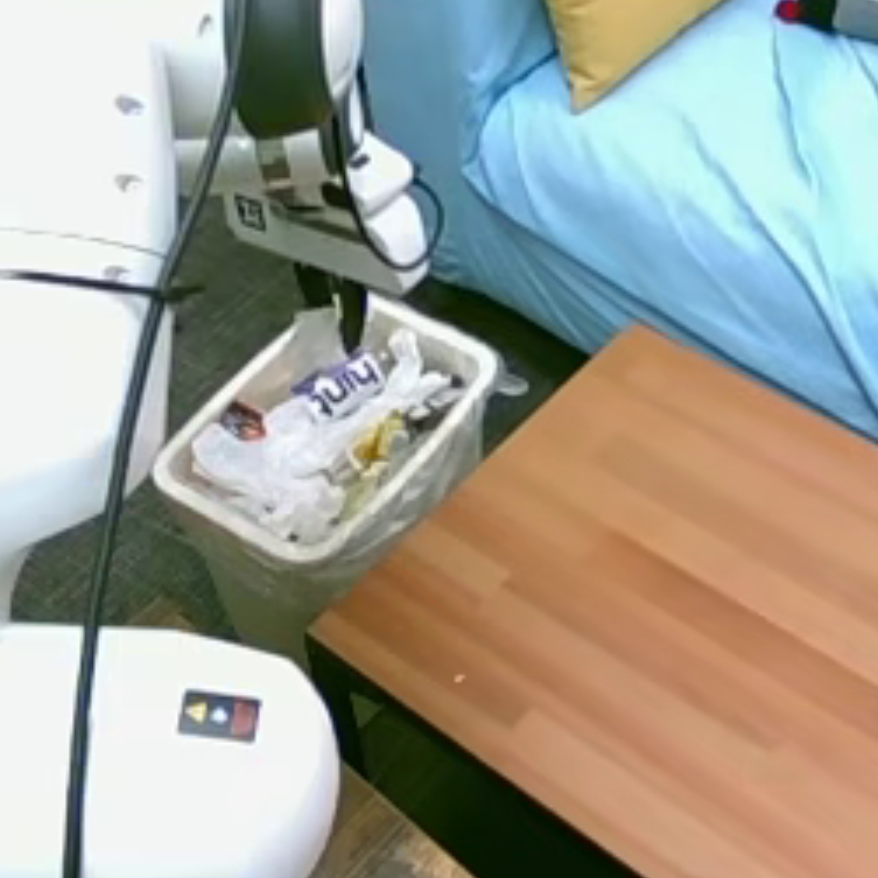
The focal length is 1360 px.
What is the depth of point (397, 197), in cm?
109.4
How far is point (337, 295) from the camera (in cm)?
118.9
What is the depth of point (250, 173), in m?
0.975
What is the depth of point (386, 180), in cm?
108.4
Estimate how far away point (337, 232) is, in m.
1.130
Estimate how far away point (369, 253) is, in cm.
111.7
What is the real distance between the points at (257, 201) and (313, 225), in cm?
6.4
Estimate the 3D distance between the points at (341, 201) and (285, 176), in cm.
9.7
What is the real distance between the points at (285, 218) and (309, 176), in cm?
18.0
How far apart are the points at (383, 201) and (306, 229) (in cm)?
10.1
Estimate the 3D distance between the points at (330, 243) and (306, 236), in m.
0.028
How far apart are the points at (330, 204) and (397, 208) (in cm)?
5.4
